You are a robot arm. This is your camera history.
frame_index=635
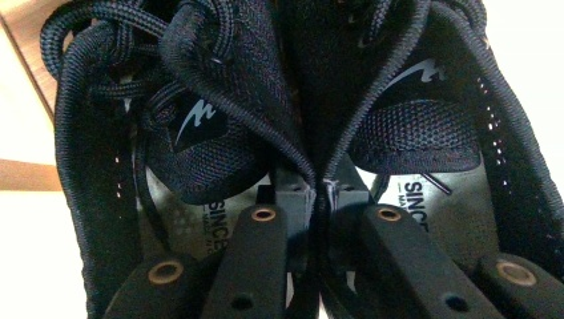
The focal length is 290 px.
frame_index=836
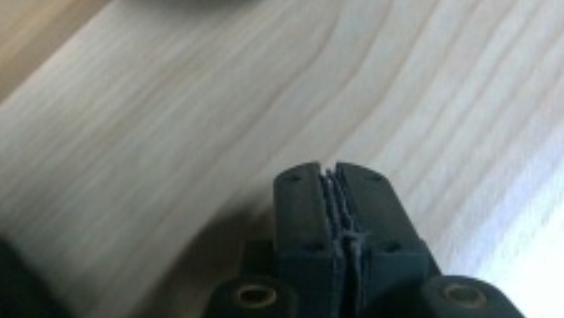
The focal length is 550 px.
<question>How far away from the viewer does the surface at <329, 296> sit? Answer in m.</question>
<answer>0.077 m</answer>
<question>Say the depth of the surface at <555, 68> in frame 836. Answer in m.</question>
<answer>0.132 m</answer>
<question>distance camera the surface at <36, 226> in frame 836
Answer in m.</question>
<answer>0.126 m</answer>
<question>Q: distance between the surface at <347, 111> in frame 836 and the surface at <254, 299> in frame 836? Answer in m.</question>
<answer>0.068 m</answer>
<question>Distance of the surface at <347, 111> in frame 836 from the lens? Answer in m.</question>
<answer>0.131 m</answer>
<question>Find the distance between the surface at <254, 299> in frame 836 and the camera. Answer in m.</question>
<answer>0.073 m</answer>
